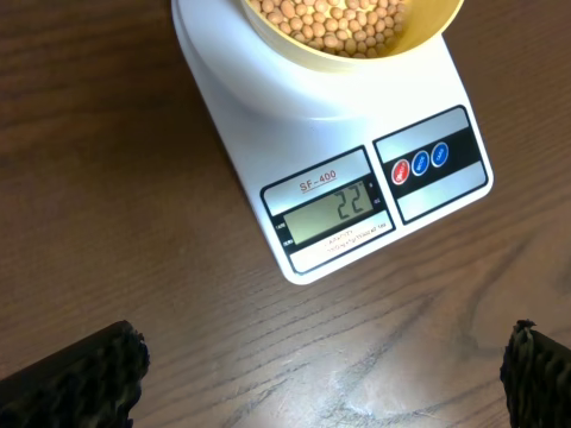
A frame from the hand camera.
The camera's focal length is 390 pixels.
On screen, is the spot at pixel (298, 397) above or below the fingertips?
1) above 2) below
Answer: 2)
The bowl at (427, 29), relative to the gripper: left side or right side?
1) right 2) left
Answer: 1)
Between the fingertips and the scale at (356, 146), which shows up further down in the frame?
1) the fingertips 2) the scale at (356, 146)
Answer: 1)
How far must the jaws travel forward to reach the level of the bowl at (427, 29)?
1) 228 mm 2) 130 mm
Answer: 2)
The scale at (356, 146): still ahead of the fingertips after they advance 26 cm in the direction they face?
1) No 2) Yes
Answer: 1)
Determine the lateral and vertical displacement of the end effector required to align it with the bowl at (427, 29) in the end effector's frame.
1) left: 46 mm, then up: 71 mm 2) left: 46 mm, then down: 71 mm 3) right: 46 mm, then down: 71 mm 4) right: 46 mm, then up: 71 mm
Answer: 4)
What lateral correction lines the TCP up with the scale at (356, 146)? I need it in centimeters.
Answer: Right: 1.6 cm.
